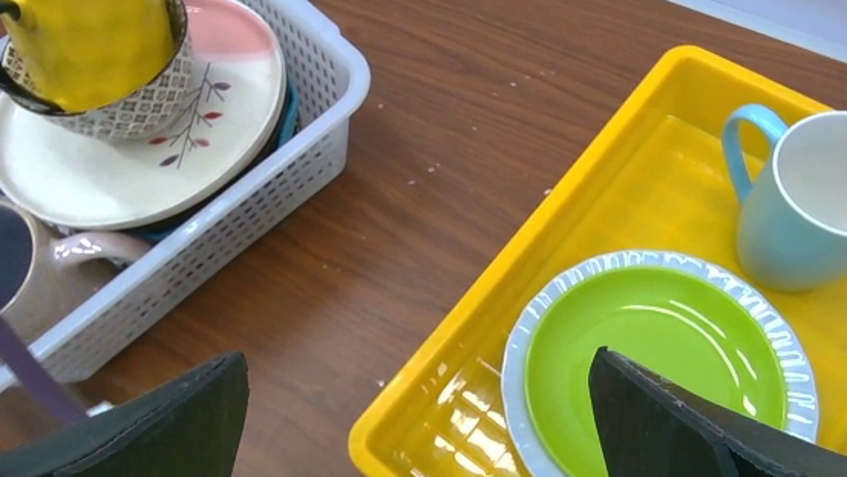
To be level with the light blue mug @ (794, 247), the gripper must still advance 16.2 cm.
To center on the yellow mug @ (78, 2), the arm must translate left.
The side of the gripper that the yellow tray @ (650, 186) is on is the right.
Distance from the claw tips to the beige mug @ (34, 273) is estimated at 30.6 cm.
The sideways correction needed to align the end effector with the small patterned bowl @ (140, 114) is 16.8 cm to the left.
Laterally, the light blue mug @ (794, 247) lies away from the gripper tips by 21.9 cm to the right.
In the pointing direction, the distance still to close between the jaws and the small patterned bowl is 22.9 cm.
